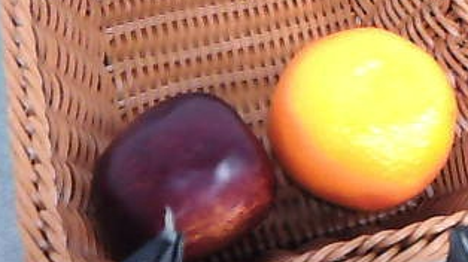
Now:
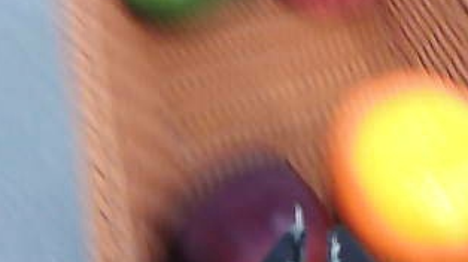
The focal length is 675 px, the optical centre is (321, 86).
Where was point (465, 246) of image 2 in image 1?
[400, 187]
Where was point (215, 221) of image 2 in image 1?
[144, 157]
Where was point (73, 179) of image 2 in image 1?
[3, 112]
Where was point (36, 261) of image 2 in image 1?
out of view
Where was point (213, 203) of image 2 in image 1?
[143, 139]
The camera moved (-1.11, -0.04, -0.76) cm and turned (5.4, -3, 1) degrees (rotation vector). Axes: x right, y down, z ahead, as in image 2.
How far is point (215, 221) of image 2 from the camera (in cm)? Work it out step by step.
Same point in image 1: (144, 157)
Lens distortion: small
Corrected for the turn = (144, 157) rotated by (-5.4, 3, -1) degrees = (181, 224)
Shift in x = 181 - 215 = -34 px
Pixels from centre = 181 - 321 = -140 px
Depth = (focal length × move right - pixels from centre × move ahead) / shift = (675 × (-1.11) - (-140) × (-0.76)) / (-34) = (-749.25 - 106.4) / (-34) = -855.65 / (-34) = 25.2 cm
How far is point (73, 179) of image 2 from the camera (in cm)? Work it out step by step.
Same point in image 1: (3, 112)
Lens distortion: small
Corrected for the turn = (3, 112) rotated by (-5.4, 3, -1) degrees = (44, 180)
Shift in x = 44 - 73 = -29 px
Pixels from centre = 44 - 321 = -277 px
Depth = (focal length × move right - pixels from centre × move ahead) / shift = (675 × (-1.11) - (-277) × (-0.76)) / (-29) = (-749.25 - 210.52) / (-29) = -959.77 / (-29) = 33.1 cm
